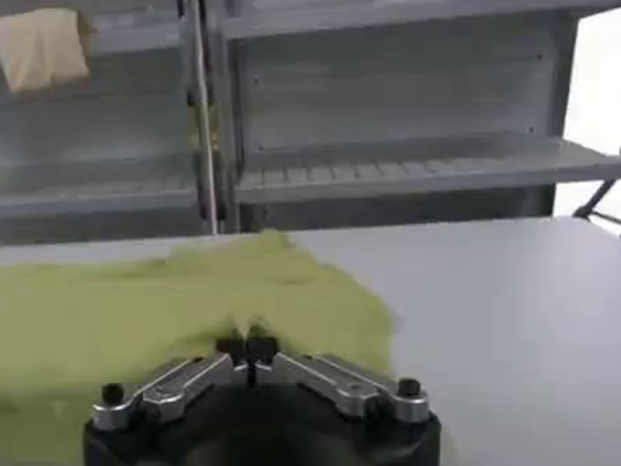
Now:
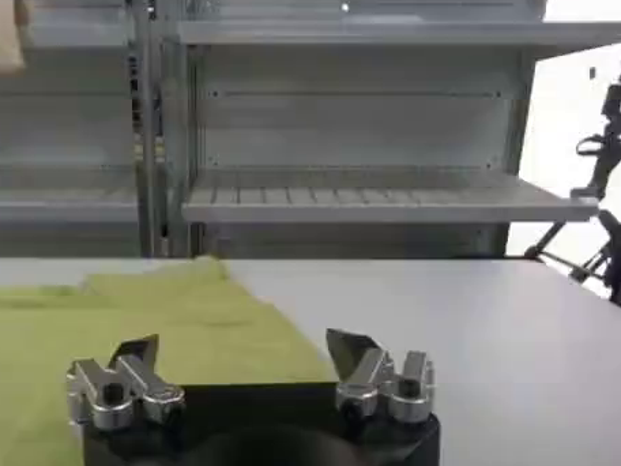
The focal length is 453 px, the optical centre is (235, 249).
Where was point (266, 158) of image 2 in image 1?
[308, 139]
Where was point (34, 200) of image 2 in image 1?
[102, 193]
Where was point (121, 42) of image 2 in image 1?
[174, 42]
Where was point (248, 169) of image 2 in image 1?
[292, 150]
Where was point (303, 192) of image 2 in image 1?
[346, 168]
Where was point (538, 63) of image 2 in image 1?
[581, 21]
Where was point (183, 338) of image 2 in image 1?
[262, 293]
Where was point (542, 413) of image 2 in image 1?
[566, 334]
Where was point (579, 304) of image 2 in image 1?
[609, 250]
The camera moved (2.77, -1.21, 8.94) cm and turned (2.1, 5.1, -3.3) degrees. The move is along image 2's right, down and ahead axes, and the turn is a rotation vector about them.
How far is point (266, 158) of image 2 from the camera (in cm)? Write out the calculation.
Same point in image 1: (308, 139)
Lens distortion: small
With the camera's turn undone = (308, 139) rotated by (-2.1, -5.1, 3.3) degrees = (272, 161)
Parallax in x = 272 - 266 = 6 px, too small to triangulate
Depth ~ 133.2 cm
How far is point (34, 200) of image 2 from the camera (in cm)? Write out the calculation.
Same point in image 1: (102, 193)
Lens distortion: small
With the camera's turn undone = (102, 193) rotated by (-2.1, -5.1, 3.3) degrees = (61, 199)
Parallax in x = 61 - 34 = 27 px
Pixels from centre = 61 - 235 = -174 px
Depth = (focal length * move right - pixels from centre * move ahead) / parallax = (453 * 2.77 - (-174) * 8.94) / 27 = (1254.81 - (-1555.56)) / 27 = 2810.37 / 27 = 104.1 cm
